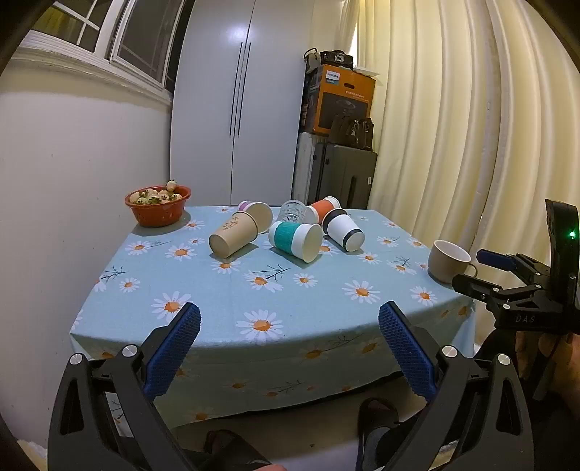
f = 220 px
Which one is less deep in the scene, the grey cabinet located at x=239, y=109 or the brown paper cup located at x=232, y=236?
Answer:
the brown paper cup
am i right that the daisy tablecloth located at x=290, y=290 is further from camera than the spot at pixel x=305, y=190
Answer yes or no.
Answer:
no
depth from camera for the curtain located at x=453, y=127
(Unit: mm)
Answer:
784 millimeters
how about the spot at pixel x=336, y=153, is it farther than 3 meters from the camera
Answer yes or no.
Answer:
no
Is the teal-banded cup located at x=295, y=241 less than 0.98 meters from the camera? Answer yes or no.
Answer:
yes
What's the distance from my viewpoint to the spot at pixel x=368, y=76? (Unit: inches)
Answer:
49.5 inches
